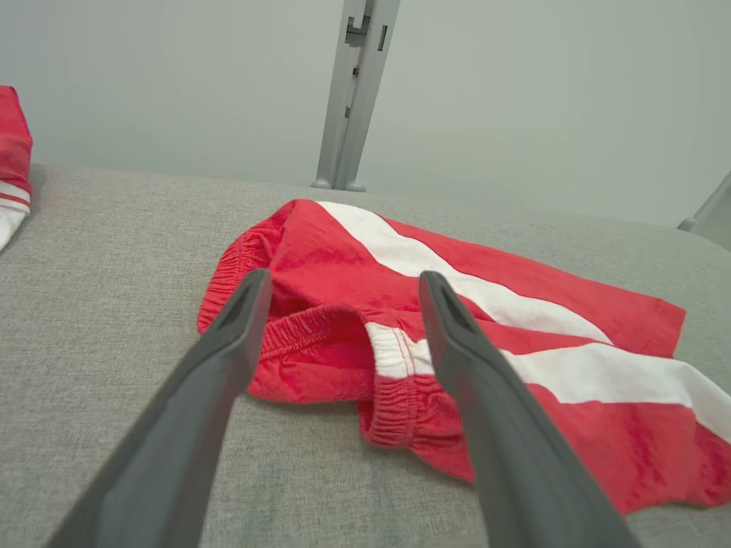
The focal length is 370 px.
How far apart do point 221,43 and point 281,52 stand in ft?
0.29

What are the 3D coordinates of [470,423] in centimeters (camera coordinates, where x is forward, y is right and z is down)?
(7.5, 2.1, 2.9)

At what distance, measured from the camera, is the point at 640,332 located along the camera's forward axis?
245 millimetres

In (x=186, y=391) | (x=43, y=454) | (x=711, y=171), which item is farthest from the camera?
(x=711, y=171)

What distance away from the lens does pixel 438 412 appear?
0.514 ft

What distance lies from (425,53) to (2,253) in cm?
60.7

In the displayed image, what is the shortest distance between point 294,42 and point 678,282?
56.7 cm

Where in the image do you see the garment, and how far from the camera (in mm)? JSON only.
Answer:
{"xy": [511, 317], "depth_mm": 225}

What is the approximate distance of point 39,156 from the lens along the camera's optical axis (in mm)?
526

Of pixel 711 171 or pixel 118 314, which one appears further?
pixel 711 171

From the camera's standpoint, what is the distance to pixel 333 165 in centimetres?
67.6

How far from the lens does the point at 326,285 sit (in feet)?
0.67

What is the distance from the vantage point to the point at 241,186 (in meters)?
0.35

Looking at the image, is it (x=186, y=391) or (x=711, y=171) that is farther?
(x=711, y=171)

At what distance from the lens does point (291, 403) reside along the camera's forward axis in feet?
0.61

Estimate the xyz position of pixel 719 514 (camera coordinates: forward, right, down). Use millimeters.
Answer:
(201, 187, 127)

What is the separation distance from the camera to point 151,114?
21.10 inches

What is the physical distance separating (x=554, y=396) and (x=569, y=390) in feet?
0.05
